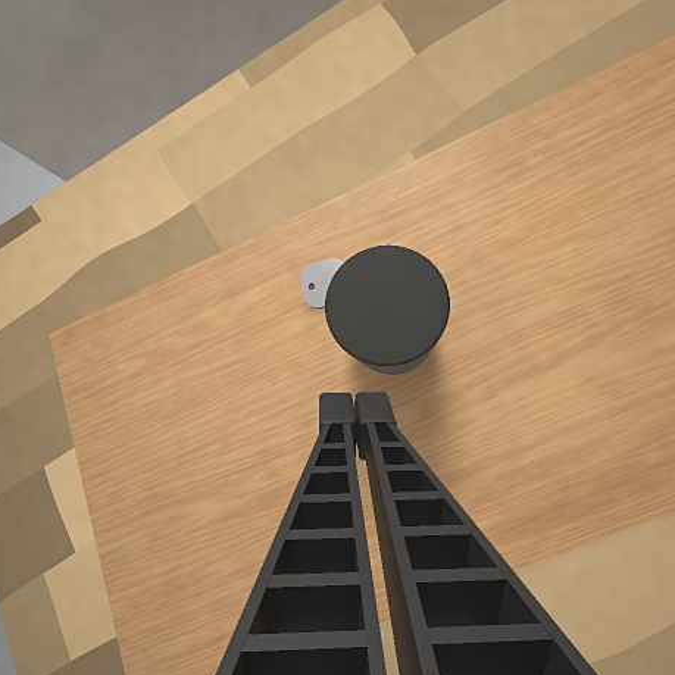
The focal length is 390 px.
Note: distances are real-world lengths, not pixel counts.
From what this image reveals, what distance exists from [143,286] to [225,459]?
0.123 metres

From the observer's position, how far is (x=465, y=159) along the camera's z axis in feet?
0.746

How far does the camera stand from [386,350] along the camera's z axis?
14.7cm

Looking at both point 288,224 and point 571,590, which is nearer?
point 571,590

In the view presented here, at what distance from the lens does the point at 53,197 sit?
27.4cm

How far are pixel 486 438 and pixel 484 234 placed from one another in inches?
4.40

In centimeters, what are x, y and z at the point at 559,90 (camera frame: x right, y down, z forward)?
(13.1, -14.7, 22.4)

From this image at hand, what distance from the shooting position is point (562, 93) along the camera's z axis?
8.79 inches

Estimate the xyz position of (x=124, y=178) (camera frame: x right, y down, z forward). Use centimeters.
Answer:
(-15.0, -11.2, 26.6)

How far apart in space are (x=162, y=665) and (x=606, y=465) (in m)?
0.252

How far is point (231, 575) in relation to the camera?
21.8 cm

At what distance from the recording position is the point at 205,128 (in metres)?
0.261

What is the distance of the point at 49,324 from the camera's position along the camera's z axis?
260 mm

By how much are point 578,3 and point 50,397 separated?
41.2 cm

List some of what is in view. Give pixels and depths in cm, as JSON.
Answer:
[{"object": "cylinder", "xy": [387, 308], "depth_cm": 15.0}, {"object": "key", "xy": [319, 280], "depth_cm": 22.9}]

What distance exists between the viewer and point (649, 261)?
0.669ft
